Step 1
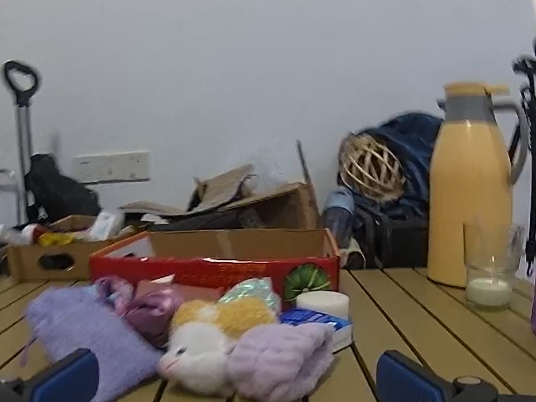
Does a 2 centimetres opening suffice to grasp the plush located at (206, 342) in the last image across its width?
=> No.
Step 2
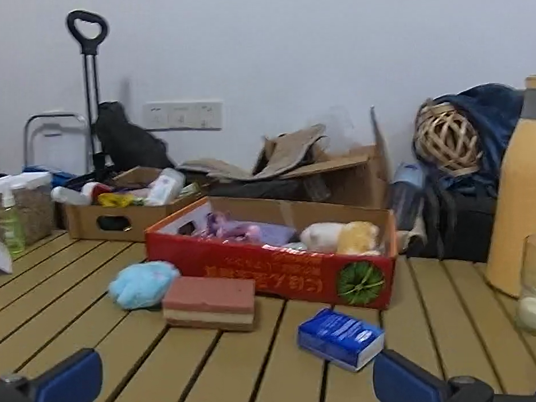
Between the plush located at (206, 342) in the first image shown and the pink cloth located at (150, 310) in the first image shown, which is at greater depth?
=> The pink cloth.
